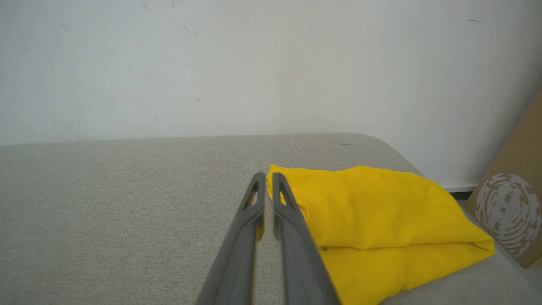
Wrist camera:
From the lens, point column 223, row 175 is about 0.314 metres away.
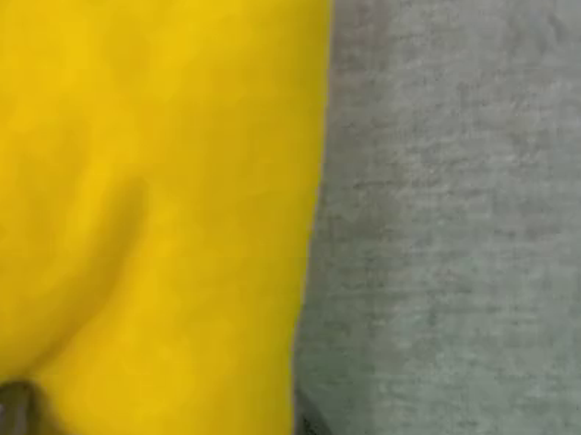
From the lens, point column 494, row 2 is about 0.101 metres away.
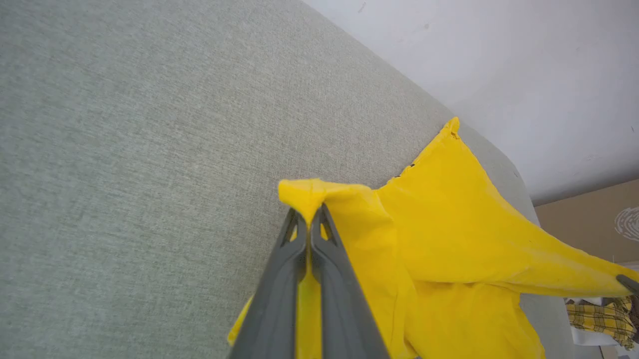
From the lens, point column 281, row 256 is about 0.074 metres away.
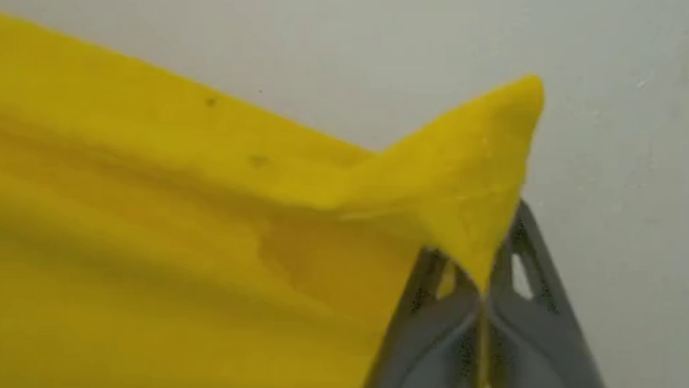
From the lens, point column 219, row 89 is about 0.225 metres away.
